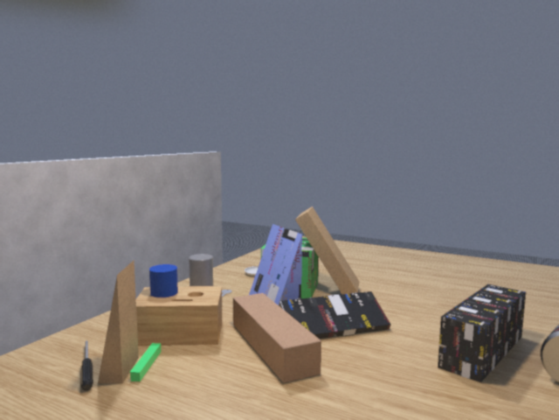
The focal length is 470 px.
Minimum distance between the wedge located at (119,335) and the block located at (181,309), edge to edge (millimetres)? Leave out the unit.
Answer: 36
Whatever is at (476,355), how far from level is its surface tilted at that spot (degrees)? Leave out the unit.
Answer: 90
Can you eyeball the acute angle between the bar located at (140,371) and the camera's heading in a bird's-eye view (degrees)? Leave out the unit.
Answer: 4
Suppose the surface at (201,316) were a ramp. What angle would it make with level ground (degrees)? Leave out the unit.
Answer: 90
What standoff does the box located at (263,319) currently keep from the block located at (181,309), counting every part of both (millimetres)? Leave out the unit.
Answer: 18
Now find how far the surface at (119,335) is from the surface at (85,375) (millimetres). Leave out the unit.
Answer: 65
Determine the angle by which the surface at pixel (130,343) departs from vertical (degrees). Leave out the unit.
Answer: 0
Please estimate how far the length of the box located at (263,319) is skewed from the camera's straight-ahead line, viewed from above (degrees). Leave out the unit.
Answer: 24
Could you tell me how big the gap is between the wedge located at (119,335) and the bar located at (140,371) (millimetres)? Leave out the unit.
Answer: 8
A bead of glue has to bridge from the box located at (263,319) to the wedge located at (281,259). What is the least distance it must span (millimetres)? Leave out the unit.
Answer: 5
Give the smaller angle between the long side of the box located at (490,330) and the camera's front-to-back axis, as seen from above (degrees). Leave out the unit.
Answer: 42
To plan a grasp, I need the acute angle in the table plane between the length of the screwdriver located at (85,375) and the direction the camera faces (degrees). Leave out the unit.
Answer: 22
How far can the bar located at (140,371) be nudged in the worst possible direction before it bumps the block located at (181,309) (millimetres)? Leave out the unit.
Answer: 18
